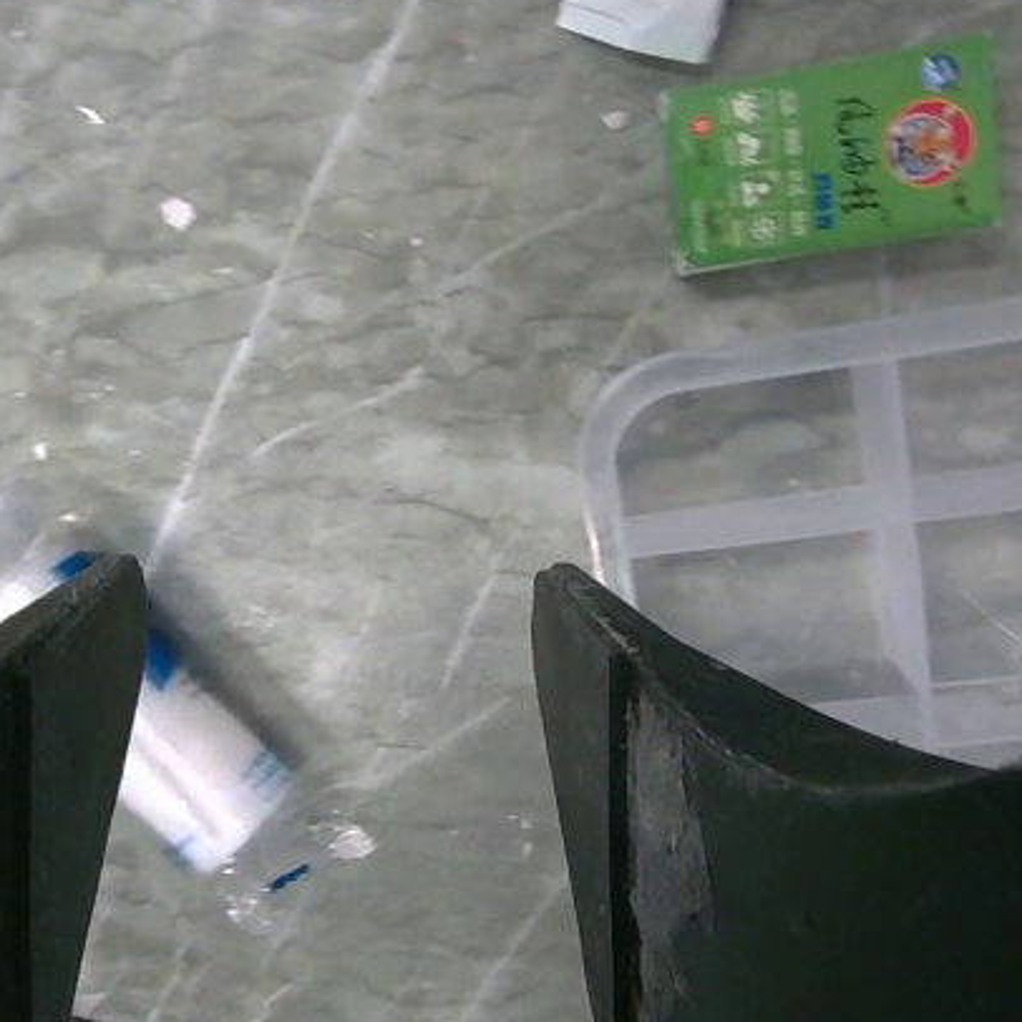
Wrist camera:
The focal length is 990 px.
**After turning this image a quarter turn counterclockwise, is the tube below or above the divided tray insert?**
below

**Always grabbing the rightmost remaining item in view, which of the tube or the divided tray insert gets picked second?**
the tube

